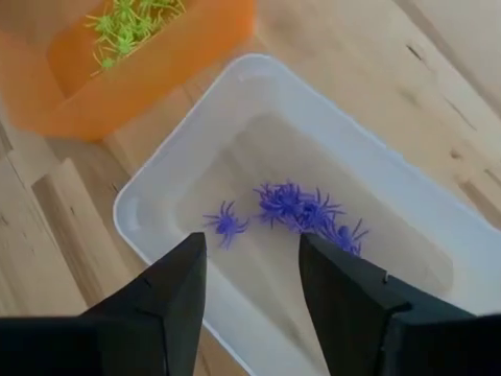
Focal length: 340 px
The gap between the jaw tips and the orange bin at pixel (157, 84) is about 174 mm.
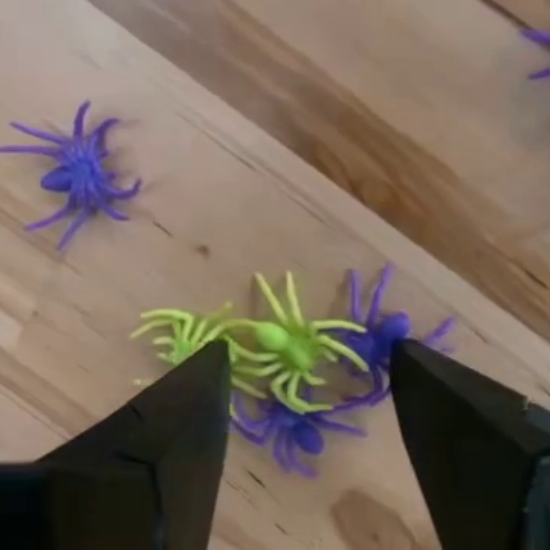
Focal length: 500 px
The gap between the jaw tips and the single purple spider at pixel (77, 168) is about 72 mm.
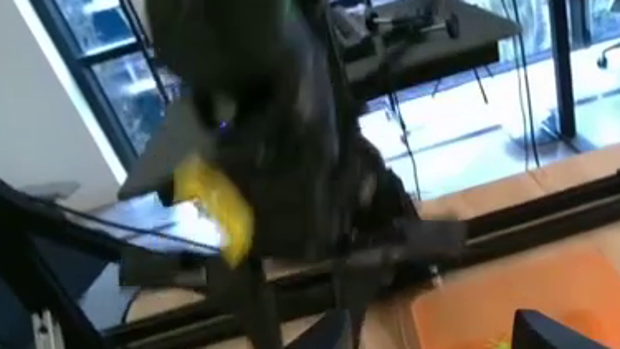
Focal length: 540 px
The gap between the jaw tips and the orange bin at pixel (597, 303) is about 447 mm.
